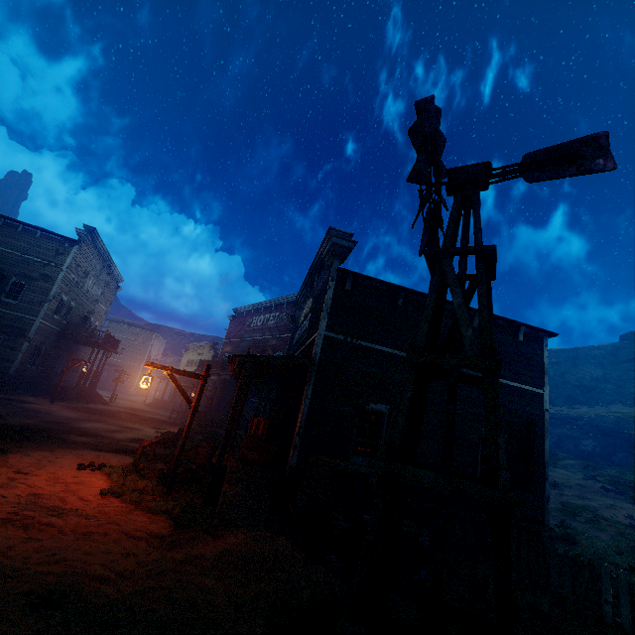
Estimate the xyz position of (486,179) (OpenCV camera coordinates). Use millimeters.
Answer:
(2810, -2299, 5273)

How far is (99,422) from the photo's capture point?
1742 centimetres

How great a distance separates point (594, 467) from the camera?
1239 inches

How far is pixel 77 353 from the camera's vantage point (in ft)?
101

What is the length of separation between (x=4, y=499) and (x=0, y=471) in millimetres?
1883

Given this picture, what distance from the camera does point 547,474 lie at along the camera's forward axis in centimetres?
989

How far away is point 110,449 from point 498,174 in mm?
14221

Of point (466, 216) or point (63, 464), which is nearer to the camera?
point (466, 216)

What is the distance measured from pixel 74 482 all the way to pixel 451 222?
9875 mm

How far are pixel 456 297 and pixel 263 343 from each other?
88.5 ft

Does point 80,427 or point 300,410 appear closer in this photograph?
point 300,410

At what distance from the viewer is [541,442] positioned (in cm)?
1016

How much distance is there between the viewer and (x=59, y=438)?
11.5m

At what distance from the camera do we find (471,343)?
407cm

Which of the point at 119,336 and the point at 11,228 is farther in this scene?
the point at 119,336

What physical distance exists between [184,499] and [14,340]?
21.7m

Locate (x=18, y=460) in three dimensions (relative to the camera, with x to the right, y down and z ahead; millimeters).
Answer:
(-7648, 3665, 8117)

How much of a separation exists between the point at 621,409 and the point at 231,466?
5991cm

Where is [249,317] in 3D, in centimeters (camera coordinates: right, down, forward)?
(-737, 5, 3444)

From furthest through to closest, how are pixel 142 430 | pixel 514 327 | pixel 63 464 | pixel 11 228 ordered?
pixel 11 228 → pixel 142 430 → pixel 514 327 → pixel 63 464

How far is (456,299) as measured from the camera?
441 centimetres

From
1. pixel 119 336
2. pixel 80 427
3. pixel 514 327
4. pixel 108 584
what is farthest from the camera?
pixel 119 336

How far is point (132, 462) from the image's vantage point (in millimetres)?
10242
